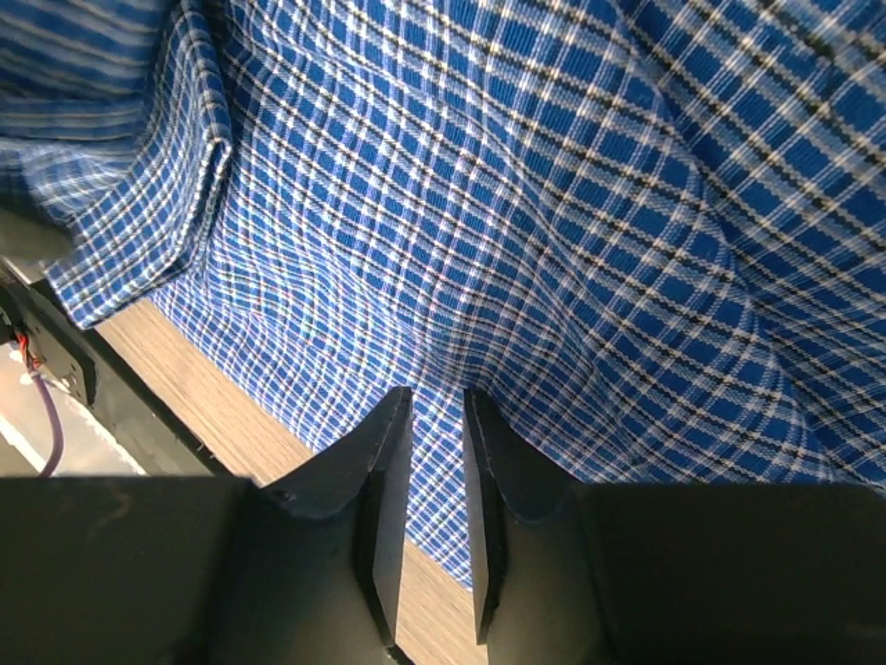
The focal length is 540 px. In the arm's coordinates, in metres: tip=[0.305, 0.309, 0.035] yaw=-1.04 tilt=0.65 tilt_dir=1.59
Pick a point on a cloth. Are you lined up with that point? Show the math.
Cloth: at (601, 214)
Where the gripper would land if lowered straight down: (438, 393)
Offset right in the picture ≈ 0.040 m
Offset up in the picture ≈ 0.064 m
Picture right, in the arm's axes = (cos(yaw), sin(yaw)) = (cos(-1.04), sin(-1.04)) = (0.506, -0.862)
Picture up, in the arm's axes = (-sin(yaw), cos(yaw)) = (0.862, 0.506)
Move = offset right * picture right + offset up * picture up = 0.040 * (0.506, -0.862) + 0.064 * (0.862, 0.506) = (0.075, -0.002) m
Goal = tip + move = (0.305, 0.309) + (0.075, -0.002) = (0.380, 0.307) m
Length of the move = sqrt(0.075^2 + (-0.002)^2) = 0.075 m
Lined up (within 0.02 m)? 0.075 >= 0.02, so no
